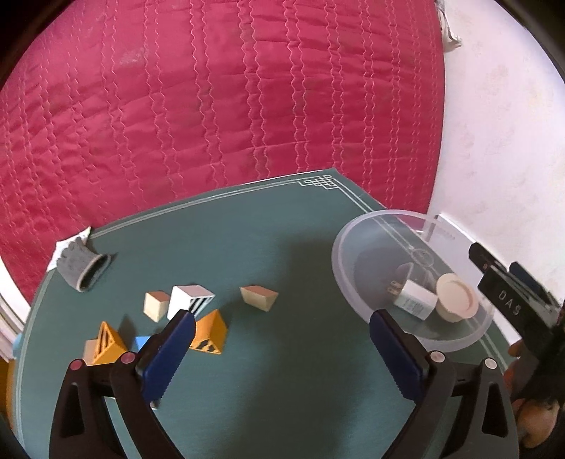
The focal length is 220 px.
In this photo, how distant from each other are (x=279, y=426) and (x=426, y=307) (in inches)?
7.02

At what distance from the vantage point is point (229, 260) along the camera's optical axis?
0.952ft

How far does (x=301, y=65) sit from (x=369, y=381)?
1.821 feet

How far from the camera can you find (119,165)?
0.349 metres

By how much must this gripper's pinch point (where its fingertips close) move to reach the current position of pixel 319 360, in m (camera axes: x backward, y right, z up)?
(-0.050, 0.034, -0.069)

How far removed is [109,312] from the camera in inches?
8.66

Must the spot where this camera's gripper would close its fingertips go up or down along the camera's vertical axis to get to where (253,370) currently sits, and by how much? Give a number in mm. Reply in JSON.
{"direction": "down", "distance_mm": 78}

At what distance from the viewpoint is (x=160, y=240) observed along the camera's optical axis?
33.5cm

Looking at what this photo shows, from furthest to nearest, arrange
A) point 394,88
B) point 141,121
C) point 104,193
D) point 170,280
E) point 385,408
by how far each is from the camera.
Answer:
1. point 394,88
2. point 104,193
3. point 141,121
4. point 170,280
5. point 385,408

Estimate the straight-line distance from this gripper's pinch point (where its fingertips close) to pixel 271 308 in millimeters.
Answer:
105

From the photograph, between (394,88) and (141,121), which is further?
(394,88)

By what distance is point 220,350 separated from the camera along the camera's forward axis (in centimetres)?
18.9

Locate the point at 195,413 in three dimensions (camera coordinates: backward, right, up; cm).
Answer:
(-14.0, -7.9, -14.7)

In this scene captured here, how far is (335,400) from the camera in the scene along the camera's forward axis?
148 millimetres

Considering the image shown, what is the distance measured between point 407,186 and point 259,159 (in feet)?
1.682

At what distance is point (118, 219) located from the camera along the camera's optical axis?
0.408 m

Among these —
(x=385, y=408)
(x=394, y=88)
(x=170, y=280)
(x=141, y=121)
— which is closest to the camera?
(x=385, y=408)

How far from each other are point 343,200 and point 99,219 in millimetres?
563

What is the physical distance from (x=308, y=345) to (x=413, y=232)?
0.805 ft

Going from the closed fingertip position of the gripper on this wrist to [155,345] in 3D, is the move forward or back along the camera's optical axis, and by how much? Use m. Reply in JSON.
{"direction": "back", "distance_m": 0.060}

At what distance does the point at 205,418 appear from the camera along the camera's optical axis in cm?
13.7

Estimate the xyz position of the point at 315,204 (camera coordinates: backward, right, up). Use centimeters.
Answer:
(-38.9, 5.9, 7.9)

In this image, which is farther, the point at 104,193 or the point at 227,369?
the point at 104,193

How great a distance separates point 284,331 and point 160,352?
15.2cm

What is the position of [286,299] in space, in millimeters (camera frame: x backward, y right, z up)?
(-237, 4, -57)

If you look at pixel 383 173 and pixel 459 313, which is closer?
pixel 459 313

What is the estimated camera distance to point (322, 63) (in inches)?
13.99
